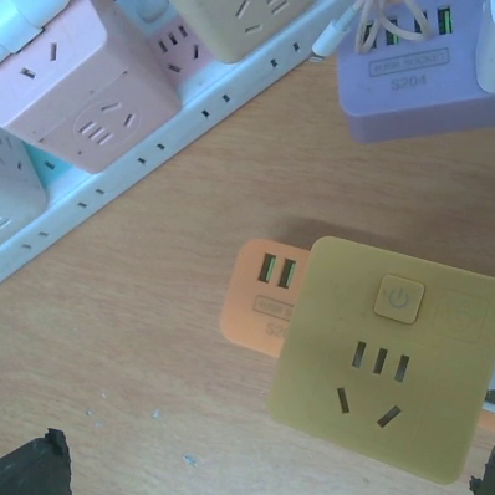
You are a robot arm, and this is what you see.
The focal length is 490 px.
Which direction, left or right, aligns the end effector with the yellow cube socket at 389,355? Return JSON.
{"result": "right"}
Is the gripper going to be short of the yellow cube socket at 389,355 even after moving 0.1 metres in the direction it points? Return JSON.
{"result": false}
